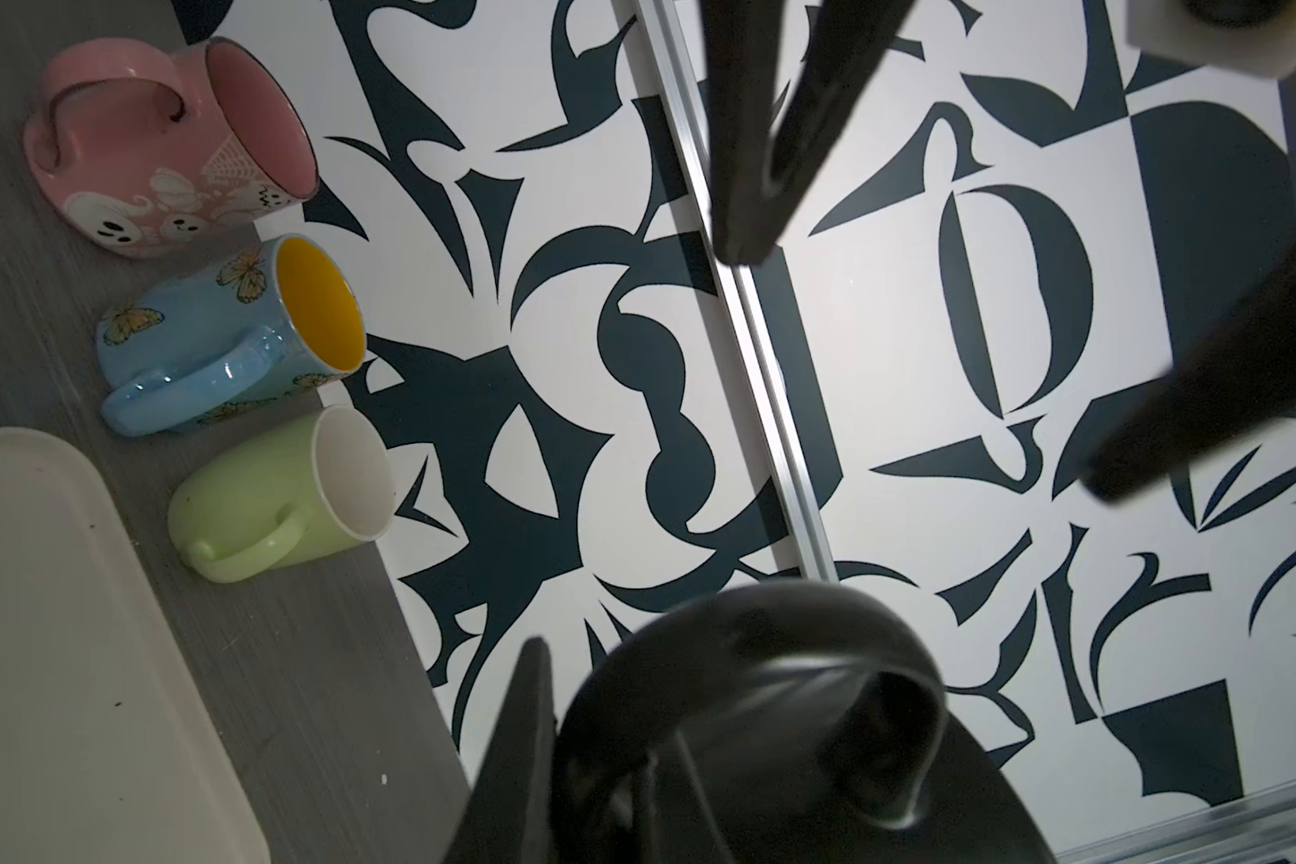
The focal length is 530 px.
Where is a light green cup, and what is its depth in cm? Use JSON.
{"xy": [292, 497], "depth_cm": 29.1}
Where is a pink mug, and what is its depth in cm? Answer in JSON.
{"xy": [166, 148], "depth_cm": 28.4}
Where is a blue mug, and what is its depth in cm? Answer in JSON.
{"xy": [239, 336], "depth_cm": 28.5}
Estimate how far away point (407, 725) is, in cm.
47.5
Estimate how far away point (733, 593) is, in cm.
8.4
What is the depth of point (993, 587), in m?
0.561
